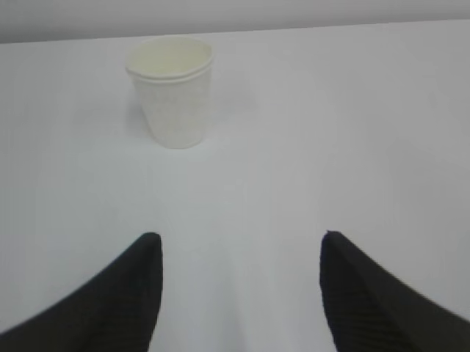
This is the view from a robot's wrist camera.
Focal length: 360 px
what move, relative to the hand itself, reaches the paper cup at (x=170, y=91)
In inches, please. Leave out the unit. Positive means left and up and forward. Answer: +2.2, +1.0, +7.6
